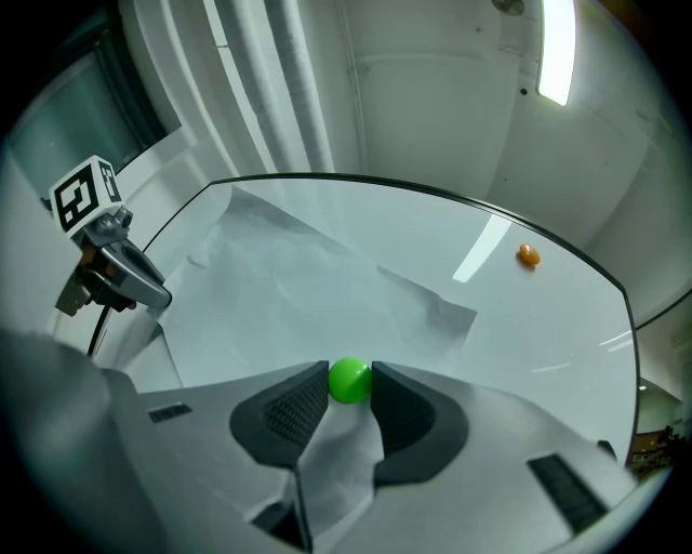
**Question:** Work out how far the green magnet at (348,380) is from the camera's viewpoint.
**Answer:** 10.0 centimetres

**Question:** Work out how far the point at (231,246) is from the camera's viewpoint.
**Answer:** 20.8 centimetres

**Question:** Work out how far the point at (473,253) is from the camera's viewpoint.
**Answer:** 14.4 centimetres

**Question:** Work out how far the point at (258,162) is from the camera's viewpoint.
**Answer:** 67.1 centimetres

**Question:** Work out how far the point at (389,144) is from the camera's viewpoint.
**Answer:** 131.6 centimetres

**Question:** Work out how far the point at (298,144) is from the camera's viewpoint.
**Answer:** 56.0 centimetres

